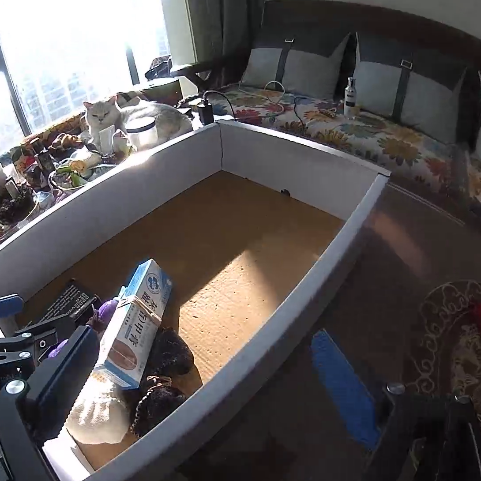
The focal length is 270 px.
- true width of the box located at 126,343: 44 mm
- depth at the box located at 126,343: 223 mm
